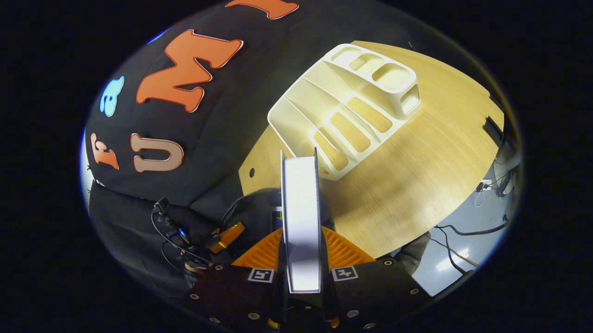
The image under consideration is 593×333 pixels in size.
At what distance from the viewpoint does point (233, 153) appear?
74.5 centimetres

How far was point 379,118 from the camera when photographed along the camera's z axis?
319 mm

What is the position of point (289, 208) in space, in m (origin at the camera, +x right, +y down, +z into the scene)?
(-0.007, 0.039, 0.128)

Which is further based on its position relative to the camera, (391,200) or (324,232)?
(391,200)

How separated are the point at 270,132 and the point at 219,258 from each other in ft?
2.031

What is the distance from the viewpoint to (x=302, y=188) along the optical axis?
0.132 m

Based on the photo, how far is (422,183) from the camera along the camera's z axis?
0.751ft

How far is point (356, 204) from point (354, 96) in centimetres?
35.6

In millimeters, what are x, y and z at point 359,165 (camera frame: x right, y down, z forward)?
(158, -14, 354)

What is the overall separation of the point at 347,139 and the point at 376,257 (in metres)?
0.367

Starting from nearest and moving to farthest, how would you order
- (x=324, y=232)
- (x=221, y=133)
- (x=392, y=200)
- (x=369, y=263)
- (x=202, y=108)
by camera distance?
(x=369, y=263), (x=324, y=232), (x=392, y=200), (x=202, y=108), (x=221, y=133)

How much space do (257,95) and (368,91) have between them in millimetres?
420

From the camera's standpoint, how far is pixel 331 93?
14.68 inches

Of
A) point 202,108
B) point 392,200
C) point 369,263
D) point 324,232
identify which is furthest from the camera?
point 202,108

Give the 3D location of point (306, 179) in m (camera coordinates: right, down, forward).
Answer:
(0.008, 0.010, 0.134)

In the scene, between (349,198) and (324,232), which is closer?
(324,232)

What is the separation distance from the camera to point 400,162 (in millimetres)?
272

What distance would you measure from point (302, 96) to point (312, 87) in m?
0.041

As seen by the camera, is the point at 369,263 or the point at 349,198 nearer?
the point at 369,263

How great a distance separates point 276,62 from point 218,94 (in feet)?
0.811

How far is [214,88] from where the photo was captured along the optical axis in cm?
38.3

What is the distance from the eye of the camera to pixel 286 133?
15.02 inches

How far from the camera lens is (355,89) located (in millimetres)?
352
